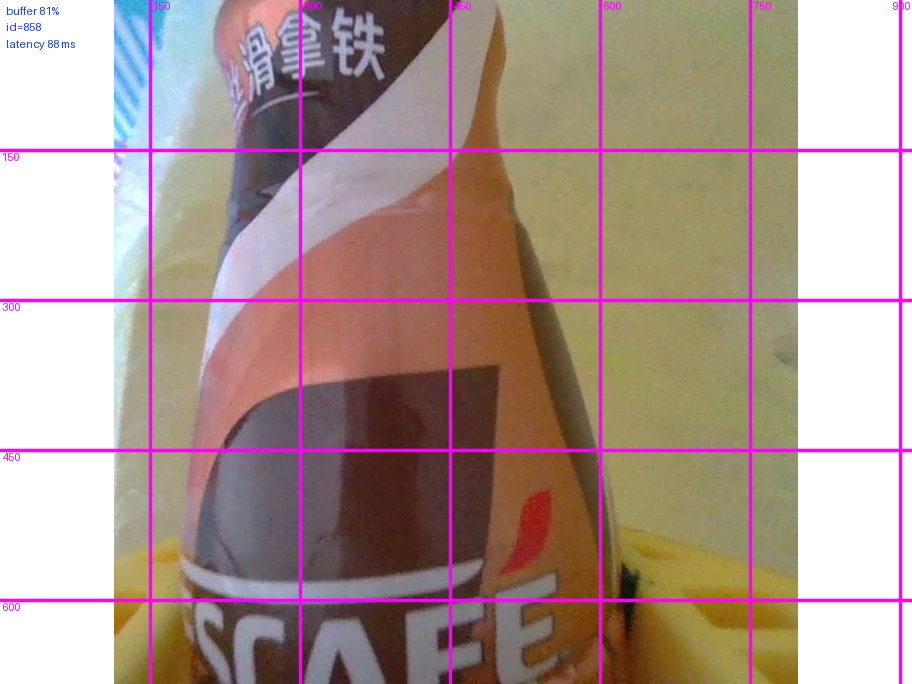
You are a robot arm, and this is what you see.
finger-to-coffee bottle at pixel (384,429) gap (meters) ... 0.044
